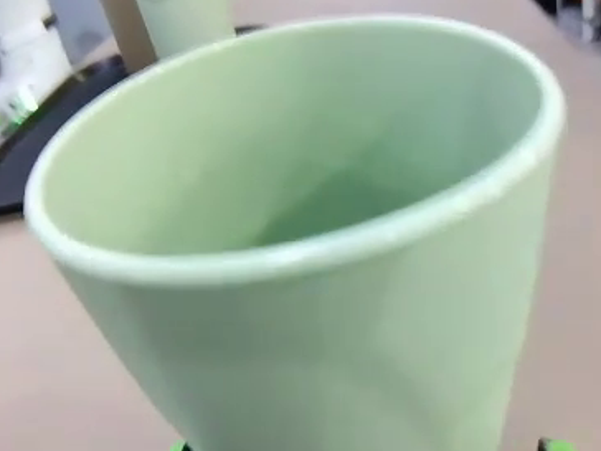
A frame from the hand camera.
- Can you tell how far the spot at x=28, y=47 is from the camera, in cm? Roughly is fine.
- ~90 centimeters
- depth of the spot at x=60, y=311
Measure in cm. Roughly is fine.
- ~33 centimeters
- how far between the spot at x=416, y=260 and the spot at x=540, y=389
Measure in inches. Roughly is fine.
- ~7 inches
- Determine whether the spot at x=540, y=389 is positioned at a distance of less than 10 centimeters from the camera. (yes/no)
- no
